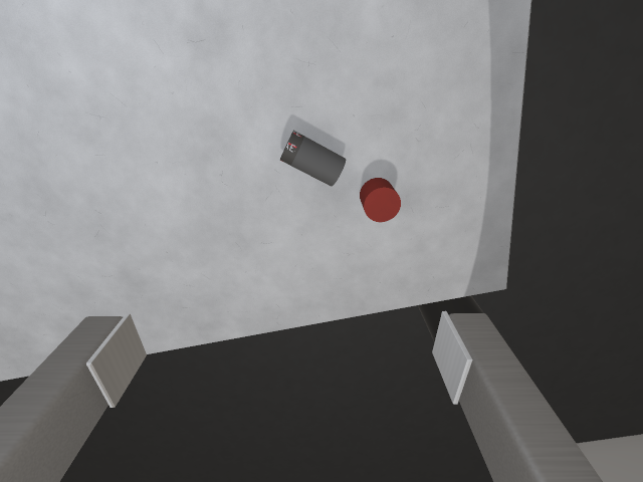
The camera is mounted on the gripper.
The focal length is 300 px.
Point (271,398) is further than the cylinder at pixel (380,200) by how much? 48.6 in
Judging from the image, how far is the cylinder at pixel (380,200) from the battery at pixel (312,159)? 3.3 in
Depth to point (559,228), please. 44.3 in
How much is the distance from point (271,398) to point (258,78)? 62.8 in
